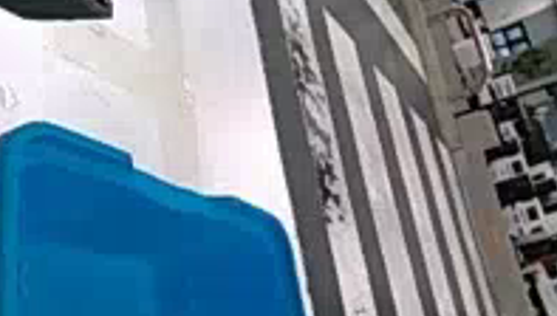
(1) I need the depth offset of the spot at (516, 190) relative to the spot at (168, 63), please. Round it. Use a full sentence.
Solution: Behind the spot at (168, 63), at a greater camera distance, sits the spot at (516, 190), by 8.4 m.
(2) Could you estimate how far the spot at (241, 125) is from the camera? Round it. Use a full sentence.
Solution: From where the picture was taken, the spot at (241, 125) is about 0.6 m away.
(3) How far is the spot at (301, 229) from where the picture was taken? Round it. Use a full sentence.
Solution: Measured from the camera, the spot at (301, 229) is 2.5 m away.
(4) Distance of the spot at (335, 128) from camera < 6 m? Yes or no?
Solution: yes
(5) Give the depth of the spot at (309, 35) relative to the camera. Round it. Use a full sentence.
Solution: The spot at (309, 35) lies at roughly 3.6 m from the camera.
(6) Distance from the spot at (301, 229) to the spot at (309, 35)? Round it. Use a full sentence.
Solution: The estimated distance from the spot at (301, 229) to the spot at (309, 35) is 1.4 m.
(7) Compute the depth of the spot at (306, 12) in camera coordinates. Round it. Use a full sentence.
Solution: Seen from the camera, the spot at (306, 12) lies at a depth of 3.7 m.
